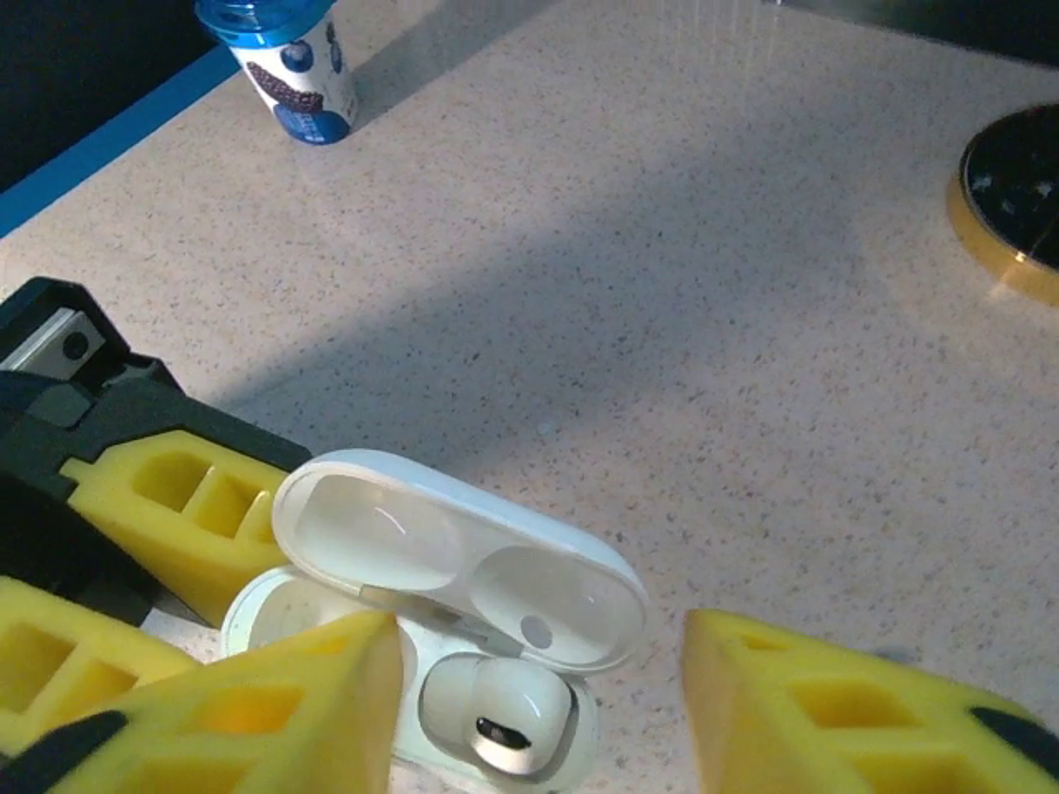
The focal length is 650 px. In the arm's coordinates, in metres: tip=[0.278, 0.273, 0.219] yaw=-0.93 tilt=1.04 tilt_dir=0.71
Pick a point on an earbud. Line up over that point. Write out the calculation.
Earbud: pixel (505, 710)
Going straight down, the gripper lands at: (546, 653)
Offset right in the image ≈ -0.005 m
Offset up in the image ≈ -0.009 m
Image right, in the arm's axes = (cos(yaw), sin(yaw)) = (cos(-0.93), sin(-0.93)) = (0.598, -0.802)
Image up, in the arm's axes = (-sin(yaw), cos(yaw)) = (0.802, 0.598)
Move = offset right × image right + offset up × image up = -0.005 × (0.598, -0.802) + (-0.009) × (0.802, 0.598) = (-0.010, -0.001) m
Target = tip + move = (0.278, 0.273) + (-0.010, -0.001) = (0.268, 0.272) m
Length of the move = √((-0.010)² + (-0.001)²) = 0.010 m
Lined up to begin with (within 0.02 m)? 0.010 < 0.02, so yes
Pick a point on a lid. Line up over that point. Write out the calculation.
Lid: pixel (366, 520)
Going straight down, the gripper lands at: (546, 653)
Offset right in the image ≈ -0.024 m
Offset up in the image ≈ 0.016 m
Image right, in the arm's axes = (cos(yaw), sin(yaw)) = (cos(-0.93), sin(-0.93)) = (0.598, -0.802)
Image up, in the arm's axes = (-sin(yaw), cos(yaw)) = (0.802, 0.598)
Move = offset right × image right + offset up × image up = -0.024 × (0.598, -0.802) + 0.016 × (0.802, 0.598) = (-0.002, 0.029) m
Target = tip + move = (0.278, 0.273) + (-0.002, 0.029) = (0.276, 0.302) m
Length of the move = √((-0.002)² + 0.029²) = 0.029 m
Lined up to begin with (within 0.02 m)? 0.029 ≥ 0.02, so no
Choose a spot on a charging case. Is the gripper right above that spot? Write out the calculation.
Charging case: pixel (480, 574)
Going straight down, the gripper lands at: (546, 653)
Offset right in the image ≈ -0.008 m
Offset up in the image ≈ 0.009 m
Image right, in the arm's axes = (cos(yaw), sin(yaw)) = (cos(-0.93), sin(-0.93)) = (0.598, -0.802)
Image up, in the arm's axes = (-sin(yaw), cos(yaw)) = (0.802, 0.598)
Move = offset right × image right + offset up × image up = -0.008 × (0.598, -0.802) + 0.009 × (0.802, 0.598) = (0.002, 0.012) m
Target = tip + move = (0.278, 0.273) + (0.002, 0.012) = (0.280, 0.285) m
Length of the move = √(0.002² + 0.012²) = 0.012 m
Lined up (within 0.02 m)? 0.012 < 0.02, so yes
